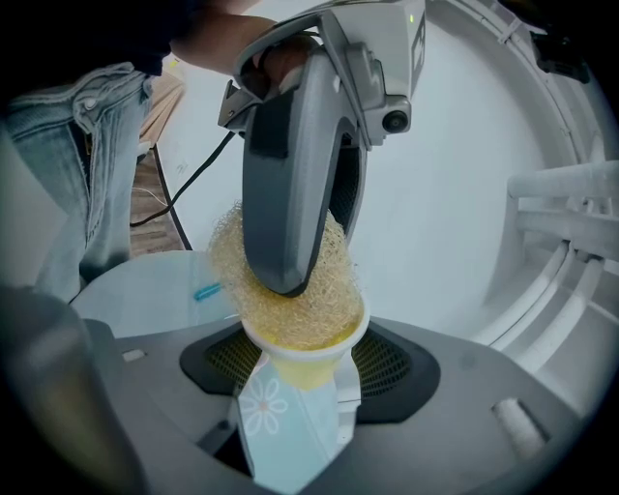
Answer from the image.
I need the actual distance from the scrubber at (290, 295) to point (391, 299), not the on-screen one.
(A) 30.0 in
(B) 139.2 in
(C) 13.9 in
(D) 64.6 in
A
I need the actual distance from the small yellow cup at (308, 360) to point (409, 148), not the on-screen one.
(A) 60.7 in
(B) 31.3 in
B
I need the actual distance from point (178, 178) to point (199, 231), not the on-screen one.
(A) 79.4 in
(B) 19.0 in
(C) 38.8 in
B
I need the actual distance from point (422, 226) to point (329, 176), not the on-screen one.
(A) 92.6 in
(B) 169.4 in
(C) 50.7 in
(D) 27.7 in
D
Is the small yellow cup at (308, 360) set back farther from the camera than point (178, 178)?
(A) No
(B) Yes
A
